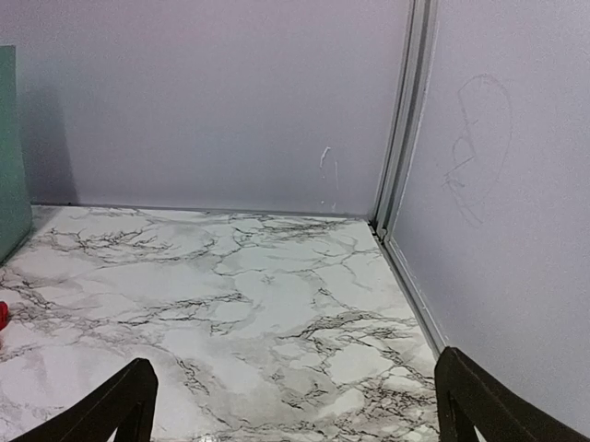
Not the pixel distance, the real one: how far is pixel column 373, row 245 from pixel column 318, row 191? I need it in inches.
approx 5.1 inches

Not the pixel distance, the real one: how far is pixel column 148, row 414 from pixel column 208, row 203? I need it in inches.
approx 16.6 inches

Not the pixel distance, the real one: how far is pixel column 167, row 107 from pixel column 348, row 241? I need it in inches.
approx 12.5 inches

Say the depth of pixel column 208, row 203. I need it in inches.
Pixel column 208, row 203 sits about 19.3 inches away.

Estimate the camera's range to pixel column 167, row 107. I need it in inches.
The depth is 16.4 inches.

